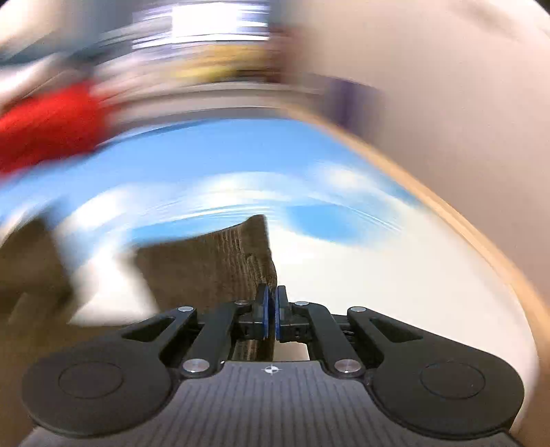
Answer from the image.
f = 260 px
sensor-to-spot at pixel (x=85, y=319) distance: 24 cm
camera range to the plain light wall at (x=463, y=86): 63 cm
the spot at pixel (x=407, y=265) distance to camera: 38 cm
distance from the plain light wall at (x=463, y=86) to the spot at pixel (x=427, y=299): 84 cm
